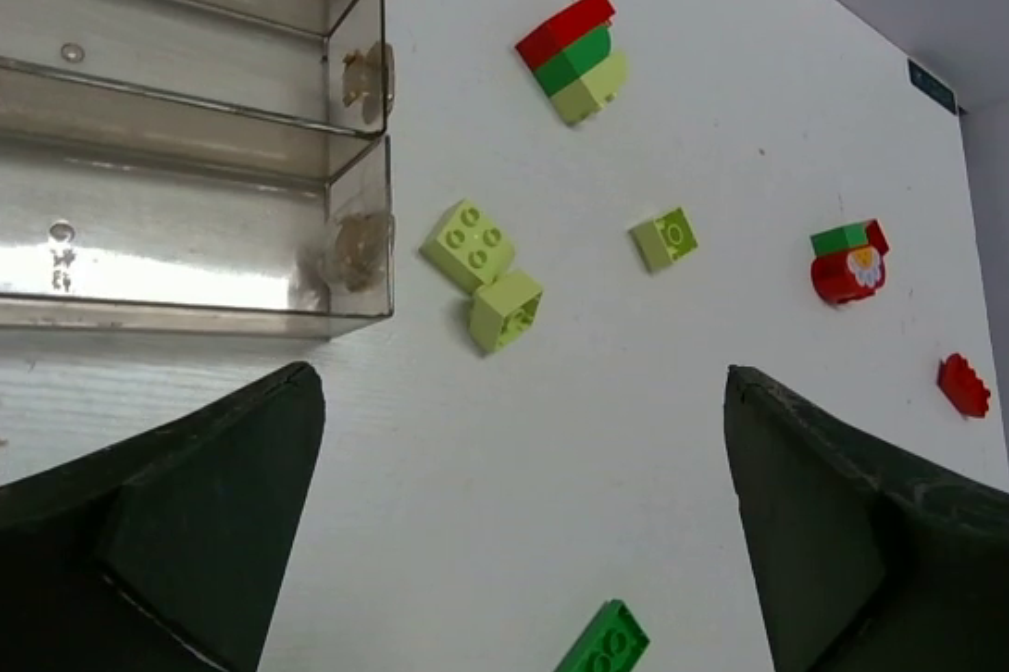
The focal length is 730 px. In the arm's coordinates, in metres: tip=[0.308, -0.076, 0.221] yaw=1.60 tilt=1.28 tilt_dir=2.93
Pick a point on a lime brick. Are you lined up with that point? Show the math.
Lime brick: at (471, 250)
Going straight down, the gripper lands at: (229, 459)
Offset right in the image ≈ 0.100 m
Offset up in the image ≈ 0.111 m
Image right, in the arm's axes = (cos(yaw), sin(yaw)) = (cos(1.60), sin(1.60)) = (-0.029, 1.000)
Image up, in the arm's axes = (-sin(yaw), cos(yaw)) = (-1.000, -0.029)
Move = offset right × image right + offset up × image up = 0.100 × (-0.029, 1.000) + 0.111 × (-1.000, -0.029) = (-0.114, 0.097) m
Goal = tip + move = (0.308, -0.076) + (-0.114, 0.097) = (0.194, 0.021) m
Distance to move = √((-0.114)² + 0.097²) = 0.150 m
Lined up (within 0.02 m)? 0.150 ≥ 0.02, so no
